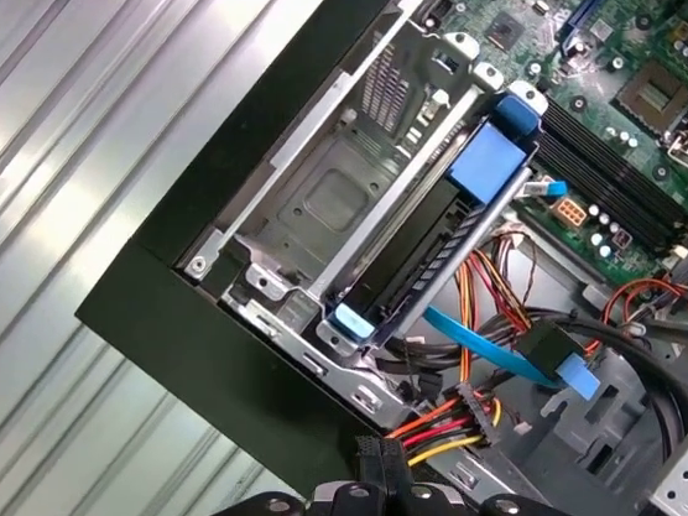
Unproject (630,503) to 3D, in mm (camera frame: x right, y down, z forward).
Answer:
(141, 120, 234)

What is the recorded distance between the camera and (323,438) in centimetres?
17.6

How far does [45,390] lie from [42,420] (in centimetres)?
2.1

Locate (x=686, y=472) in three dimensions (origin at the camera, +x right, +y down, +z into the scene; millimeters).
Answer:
(135, 85, 189)

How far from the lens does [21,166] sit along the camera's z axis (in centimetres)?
34.6

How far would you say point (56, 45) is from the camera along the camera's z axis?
0.348 metres

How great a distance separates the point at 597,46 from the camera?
1.117 feet

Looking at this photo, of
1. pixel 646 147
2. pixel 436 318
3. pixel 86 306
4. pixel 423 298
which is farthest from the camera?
pixel 646 147

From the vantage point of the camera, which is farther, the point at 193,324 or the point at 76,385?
the point at 76,385

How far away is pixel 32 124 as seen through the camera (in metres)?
0.347

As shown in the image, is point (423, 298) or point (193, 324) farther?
point (423, 298)

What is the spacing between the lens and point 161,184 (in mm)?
350

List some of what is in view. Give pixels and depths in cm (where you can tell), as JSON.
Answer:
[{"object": "disk", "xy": [426, 255], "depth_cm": 19.8}, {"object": "flat blue data cable", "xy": [494, 348]}]

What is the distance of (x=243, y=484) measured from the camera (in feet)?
1.136

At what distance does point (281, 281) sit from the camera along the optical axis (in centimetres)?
19.5

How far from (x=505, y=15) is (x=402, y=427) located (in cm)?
29.4

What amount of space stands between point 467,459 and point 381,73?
0.191 metres

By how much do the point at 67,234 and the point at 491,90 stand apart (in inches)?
11.91
